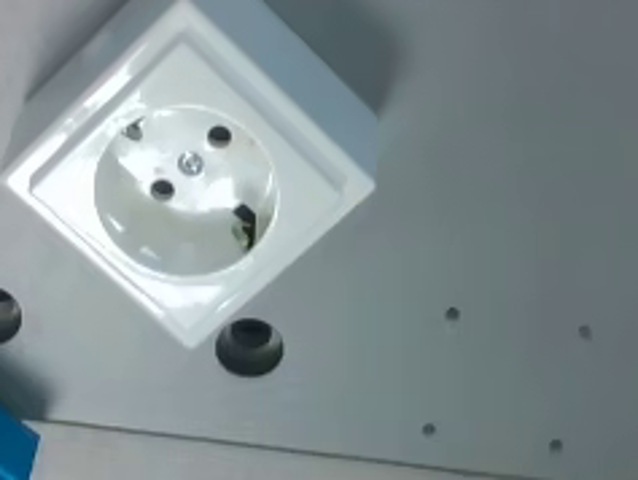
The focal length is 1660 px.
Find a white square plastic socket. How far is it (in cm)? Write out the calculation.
Position in the image: (192, 152)
Opposite edges: (87, 256), (303, 45)
Apparent size = sqrt((303 - 87)**2 + (256 - 45)**2) = 302 px
Actual size ~ 7.1 cm
Distance from the camera = focal length * actual size / apparent size = 1660 * 7.1 / 302 = 39.0 cm
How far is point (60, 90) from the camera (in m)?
0.375
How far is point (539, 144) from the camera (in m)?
0.411
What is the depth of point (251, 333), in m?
0.436
